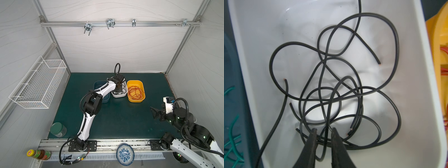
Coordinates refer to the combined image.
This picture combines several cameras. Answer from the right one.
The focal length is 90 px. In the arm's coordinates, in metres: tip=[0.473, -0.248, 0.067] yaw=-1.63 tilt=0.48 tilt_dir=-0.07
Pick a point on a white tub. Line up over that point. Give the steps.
White tub: at (256, 58)
Going straight down, the gripper lands at: (321, 116)
Gap right in the image ~ -0.065 m
Gap up in the image ~ 0.071 m
Image right, in the arm's axes = (cos(yaw), sin(yaw)) = (cos(-1.63), sin(-1.63)) = (-0.059, -0.998)
Image up, in the arm's axes = (-sin(yaw), cos(yaw)) = (0.998, -0.059)
Move = gap right * image right + gap up * image up = -0.065 * (-0.059, -0.998) + 0.071 * (0.998, -0.059) = (0.075, 0.061) m
New position = tip + move = (0.473, -0.248) + (0.075, 0.061) = (0.548, -0.187) m
Length of the move = sqrt(0.075**2 + 0.061**2) = 0.097 m
Already lined up (within 0.02 m)? 0.097 >= 0.02, so no
